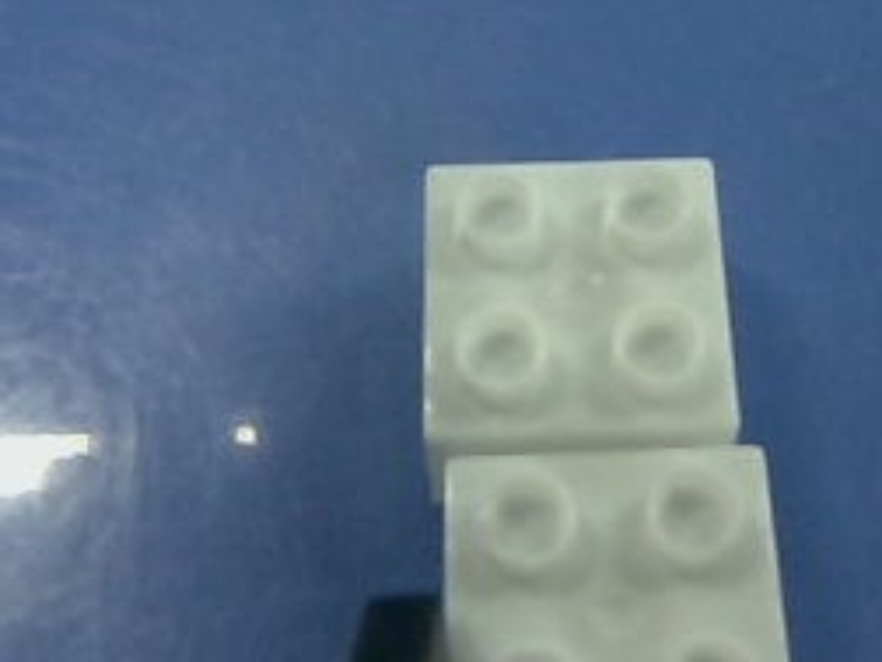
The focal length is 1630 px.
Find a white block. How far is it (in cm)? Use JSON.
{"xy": [610, 576], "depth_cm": 15.2}
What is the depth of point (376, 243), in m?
0.197
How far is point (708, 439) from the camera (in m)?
0.164
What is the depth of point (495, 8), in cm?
21.7
